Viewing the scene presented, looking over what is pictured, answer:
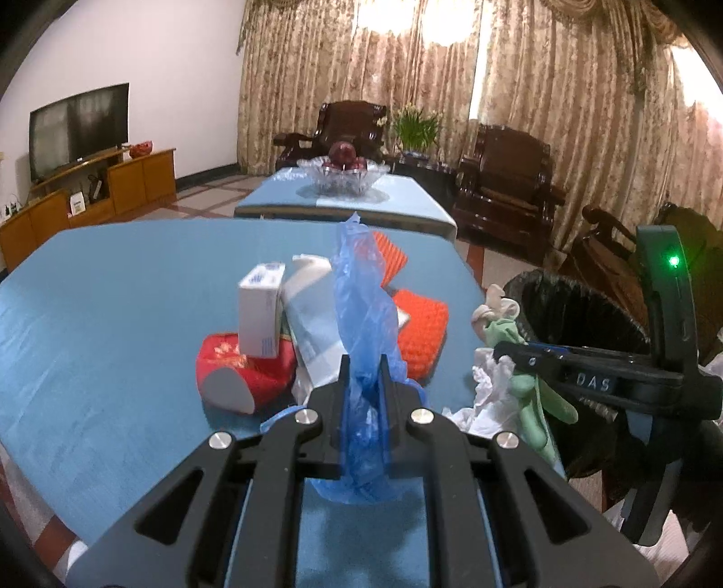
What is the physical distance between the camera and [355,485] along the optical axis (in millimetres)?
91

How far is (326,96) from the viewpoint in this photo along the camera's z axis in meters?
2.55

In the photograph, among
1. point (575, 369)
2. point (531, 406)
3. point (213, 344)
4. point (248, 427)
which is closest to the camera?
point (575, 369)

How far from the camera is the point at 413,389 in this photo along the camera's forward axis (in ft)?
0.32

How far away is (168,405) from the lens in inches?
7.47

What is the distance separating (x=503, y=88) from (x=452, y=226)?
238.6 cm

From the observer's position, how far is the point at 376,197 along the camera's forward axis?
78.0 centimetres

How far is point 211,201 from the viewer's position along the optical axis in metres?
2.33

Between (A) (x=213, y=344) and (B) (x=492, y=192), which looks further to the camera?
(B) (x=492, y=192)

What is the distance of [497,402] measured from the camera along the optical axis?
0.18 m

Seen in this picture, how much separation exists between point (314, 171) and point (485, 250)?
153.8cm

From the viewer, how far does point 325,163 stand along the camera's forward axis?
2.482ft

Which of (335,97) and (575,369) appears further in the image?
(335,97)

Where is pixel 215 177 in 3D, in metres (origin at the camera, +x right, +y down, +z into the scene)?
(-2.017, -1.623, 3.141)

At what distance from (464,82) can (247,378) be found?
2.95 m

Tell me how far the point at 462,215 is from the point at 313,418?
2.09 metres

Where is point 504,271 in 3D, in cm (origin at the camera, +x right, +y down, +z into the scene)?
(91.4, -16.1, 163.4)

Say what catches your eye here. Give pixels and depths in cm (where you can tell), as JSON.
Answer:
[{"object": "TV", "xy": [77, 128]}, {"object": "glove", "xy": [528, 385], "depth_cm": 15.9}, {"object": "crumpled blue plastic bag", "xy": [361, 306], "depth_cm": 12.6}, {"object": "blue table", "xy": [112, 289]}, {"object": "white box", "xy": [259, 316], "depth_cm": 19.2}, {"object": "bin", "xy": [579, 312], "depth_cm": 41.6}]
